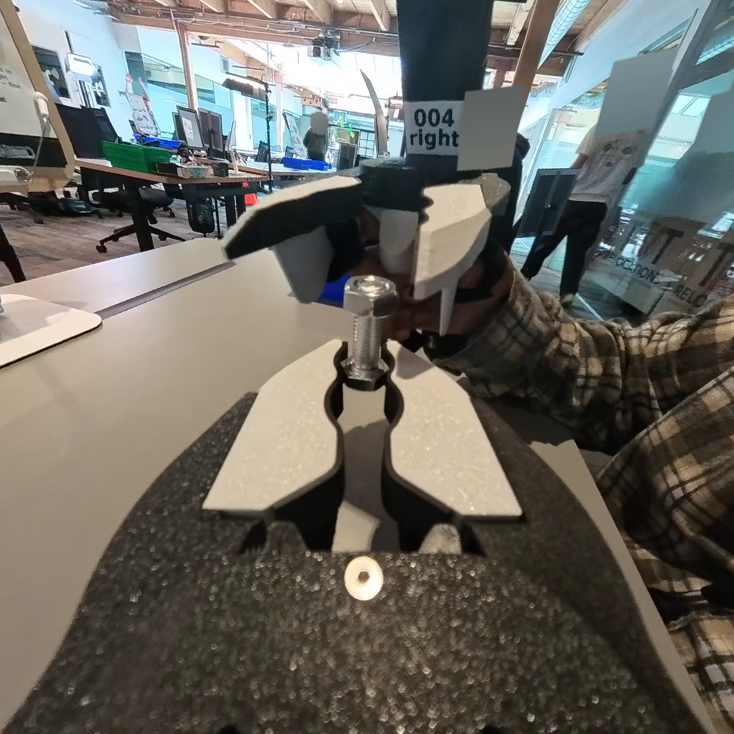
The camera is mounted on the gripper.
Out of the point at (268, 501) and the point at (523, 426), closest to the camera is the point at (268, 501).
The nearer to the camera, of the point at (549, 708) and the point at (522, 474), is the point at (549, 708).
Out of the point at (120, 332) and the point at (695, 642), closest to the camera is the point at (695, 642).
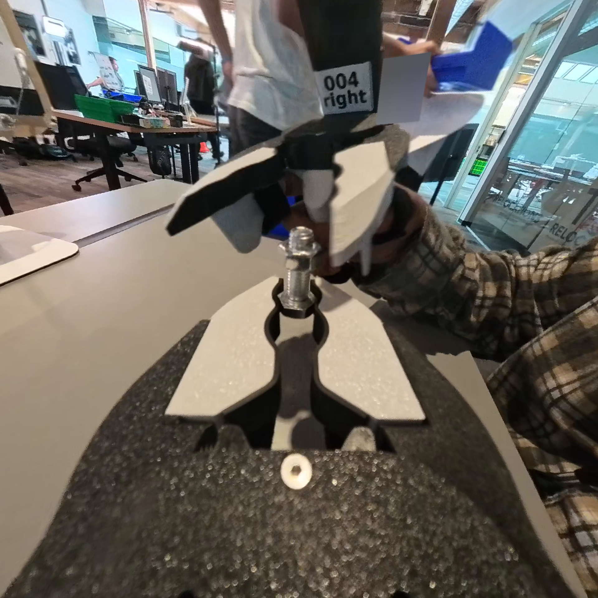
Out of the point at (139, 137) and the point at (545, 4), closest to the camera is the point at (139, 137).
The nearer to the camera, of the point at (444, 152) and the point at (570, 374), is the point at (570, 374).
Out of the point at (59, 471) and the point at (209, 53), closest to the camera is the point at (59, 471).
